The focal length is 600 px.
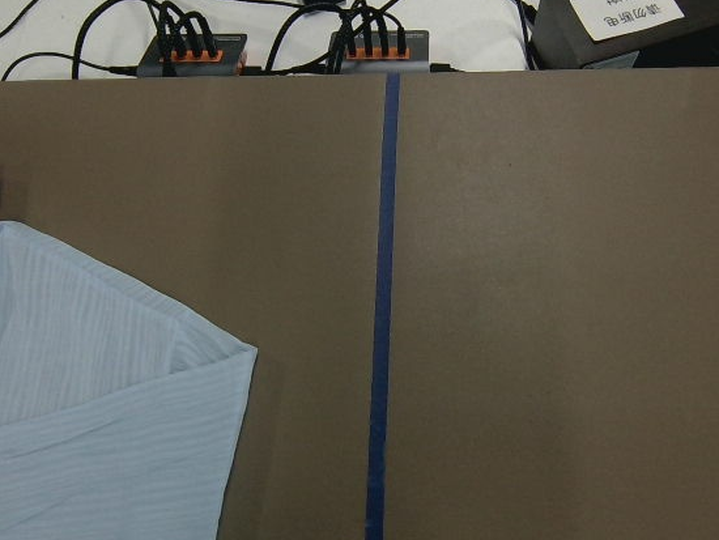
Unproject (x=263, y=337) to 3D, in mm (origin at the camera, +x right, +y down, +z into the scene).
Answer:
(-60, 43, 384)

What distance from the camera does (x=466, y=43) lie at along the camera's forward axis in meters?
0.571

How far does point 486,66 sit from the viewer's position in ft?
1.836

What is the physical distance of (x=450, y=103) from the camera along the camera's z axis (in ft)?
1.407

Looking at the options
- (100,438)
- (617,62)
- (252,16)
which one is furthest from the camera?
(252,16)

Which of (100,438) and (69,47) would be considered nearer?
(100,438)

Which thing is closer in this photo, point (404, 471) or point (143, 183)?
point (404, 471)

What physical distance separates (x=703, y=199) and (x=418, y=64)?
26.1 cm

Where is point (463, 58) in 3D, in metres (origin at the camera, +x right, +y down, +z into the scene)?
(0.098, -0.201, 0.565)

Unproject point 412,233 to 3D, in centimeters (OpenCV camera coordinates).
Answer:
(3.5, -2.4, 39.8)

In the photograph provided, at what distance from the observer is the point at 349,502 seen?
0.346 meters

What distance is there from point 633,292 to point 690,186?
8.7cm

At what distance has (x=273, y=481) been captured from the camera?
35.4cm

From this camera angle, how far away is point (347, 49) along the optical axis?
1.764 ft

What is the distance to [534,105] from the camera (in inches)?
16.65

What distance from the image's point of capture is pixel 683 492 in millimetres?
331

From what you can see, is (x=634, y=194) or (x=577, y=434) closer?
(x=577, y=434)

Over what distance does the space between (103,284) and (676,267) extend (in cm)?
37.0

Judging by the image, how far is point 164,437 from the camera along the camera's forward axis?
0.366 metres

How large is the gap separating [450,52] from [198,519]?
44.8cm

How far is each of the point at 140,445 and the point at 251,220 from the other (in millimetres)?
156

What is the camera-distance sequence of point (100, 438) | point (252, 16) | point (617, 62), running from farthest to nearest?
point (252, 16)
point (617, 62)
point (100, 438)

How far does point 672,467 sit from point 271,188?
0.988 ft
